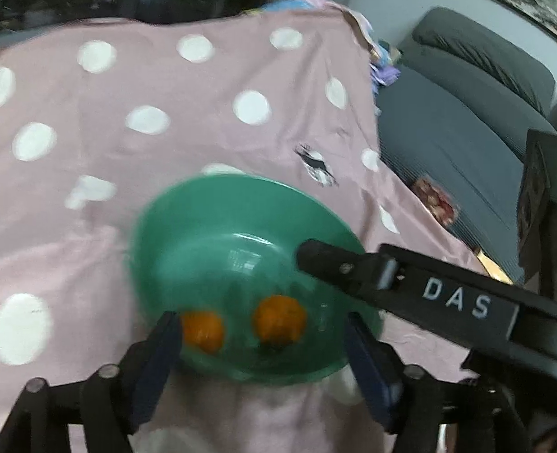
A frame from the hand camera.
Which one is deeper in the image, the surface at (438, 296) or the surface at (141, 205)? the surface at (141, 205)
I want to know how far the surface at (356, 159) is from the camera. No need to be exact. 585 mm
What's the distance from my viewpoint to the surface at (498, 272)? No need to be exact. 483 mm
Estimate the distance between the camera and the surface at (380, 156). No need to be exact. 643 mm
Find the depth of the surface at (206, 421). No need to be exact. 158 mm
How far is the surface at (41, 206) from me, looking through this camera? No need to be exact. 240 mm
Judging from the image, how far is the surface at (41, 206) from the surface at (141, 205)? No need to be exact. 134 mm
